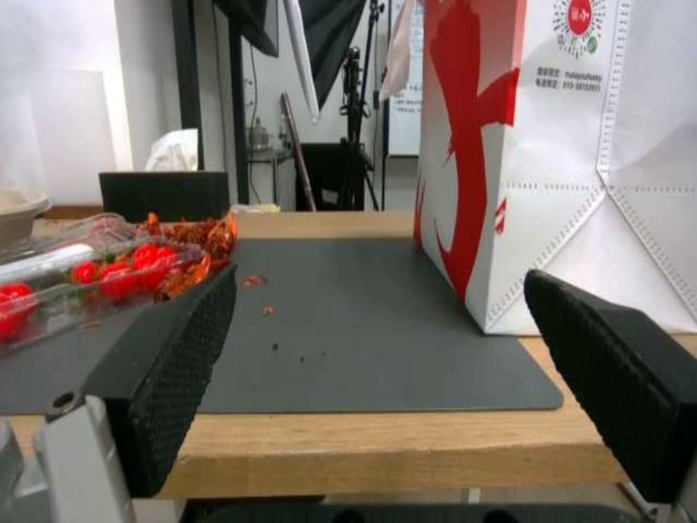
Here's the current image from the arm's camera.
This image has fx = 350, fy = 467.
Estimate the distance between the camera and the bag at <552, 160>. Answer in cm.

27.6

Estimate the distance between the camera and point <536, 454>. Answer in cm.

19.5

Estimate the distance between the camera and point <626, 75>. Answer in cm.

26.9

